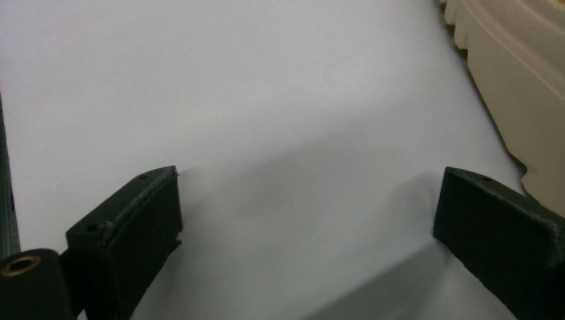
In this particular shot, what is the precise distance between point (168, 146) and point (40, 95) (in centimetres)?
7.4

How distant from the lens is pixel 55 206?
0.355 feet

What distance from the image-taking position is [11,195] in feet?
0.399

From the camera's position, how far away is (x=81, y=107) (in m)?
0.140

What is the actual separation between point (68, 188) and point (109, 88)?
0.053m

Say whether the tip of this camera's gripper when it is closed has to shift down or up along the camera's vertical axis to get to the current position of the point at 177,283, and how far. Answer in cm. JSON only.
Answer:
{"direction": "down", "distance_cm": 3.4}

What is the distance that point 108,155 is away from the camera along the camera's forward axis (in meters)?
0.130

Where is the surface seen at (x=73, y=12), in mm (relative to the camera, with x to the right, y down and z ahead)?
(-122, -86, 167)

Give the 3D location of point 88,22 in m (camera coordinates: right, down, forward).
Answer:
(-0.111, -0.079, 0.164)

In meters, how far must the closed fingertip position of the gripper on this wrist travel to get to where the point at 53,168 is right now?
0.112

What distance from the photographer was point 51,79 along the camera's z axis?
0.483 feet

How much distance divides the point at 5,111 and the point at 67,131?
0.035 metres

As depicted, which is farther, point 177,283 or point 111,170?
point 111,170

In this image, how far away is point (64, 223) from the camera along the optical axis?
0.321ft

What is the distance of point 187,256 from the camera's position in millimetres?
98

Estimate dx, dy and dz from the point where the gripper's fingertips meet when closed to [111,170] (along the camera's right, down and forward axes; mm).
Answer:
(-85, -3, 12)

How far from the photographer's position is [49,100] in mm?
142

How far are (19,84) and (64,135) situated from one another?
4.4cm

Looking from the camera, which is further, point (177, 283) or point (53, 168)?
point (53, 168)

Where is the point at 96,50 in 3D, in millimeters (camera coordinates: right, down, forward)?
(-101, -60, 156)

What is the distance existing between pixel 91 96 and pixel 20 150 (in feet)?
0.125

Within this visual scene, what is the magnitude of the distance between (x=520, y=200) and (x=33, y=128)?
0.618 ft

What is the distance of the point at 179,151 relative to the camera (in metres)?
0.131
